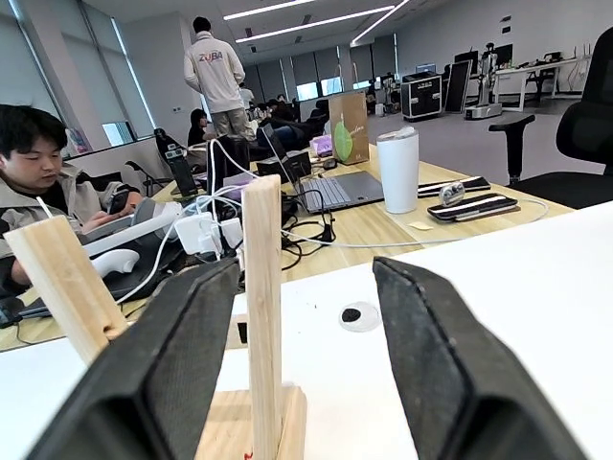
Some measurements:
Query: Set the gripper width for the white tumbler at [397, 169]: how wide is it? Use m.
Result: 0.080 metres
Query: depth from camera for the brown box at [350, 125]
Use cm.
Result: 120.1 centimetres
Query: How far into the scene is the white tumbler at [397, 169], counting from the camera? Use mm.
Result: 622 millimetres
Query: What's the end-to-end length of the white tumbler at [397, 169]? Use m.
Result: 0.180 metres
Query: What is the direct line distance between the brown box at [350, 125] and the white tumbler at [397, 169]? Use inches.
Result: 26.4 inches
